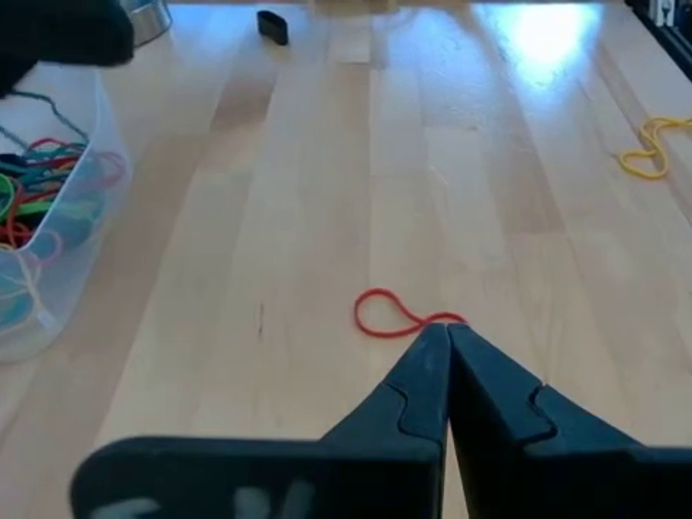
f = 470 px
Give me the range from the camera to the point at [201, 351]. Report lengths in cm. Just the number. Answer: 27.8
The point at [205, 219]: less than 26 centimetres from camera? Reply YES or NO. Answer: NO
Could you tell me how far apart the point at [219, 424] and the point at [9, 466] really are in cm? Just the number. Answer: 10.1
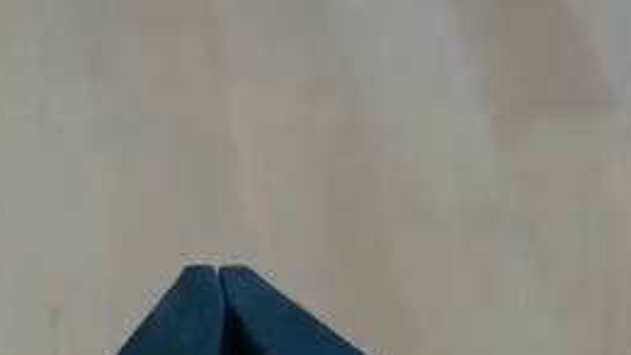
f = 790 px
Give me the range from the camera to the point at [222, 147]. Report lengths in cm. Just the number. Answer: 28.9
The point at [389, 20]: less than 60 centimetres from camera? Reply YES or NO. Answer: YES
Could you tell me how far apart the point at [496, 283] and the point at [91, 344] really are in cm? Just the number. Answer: 13.3
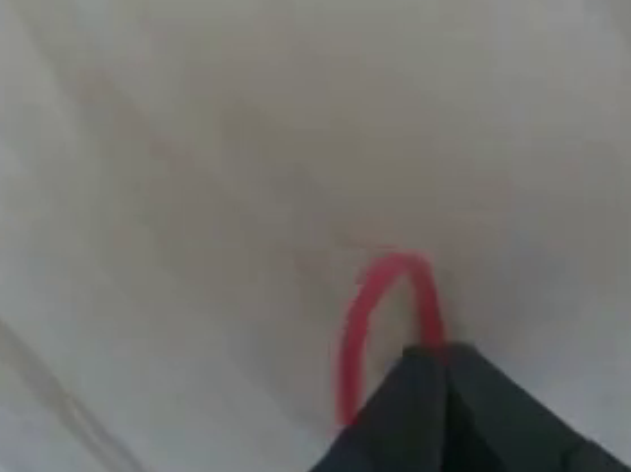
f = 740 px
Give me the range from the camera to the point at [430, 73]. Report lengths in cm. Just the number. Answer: 9.8
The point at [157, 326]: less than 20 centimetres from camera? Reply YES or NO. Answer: YES
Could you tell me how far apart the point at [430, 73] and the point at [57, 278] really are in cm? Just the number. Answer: 5.9
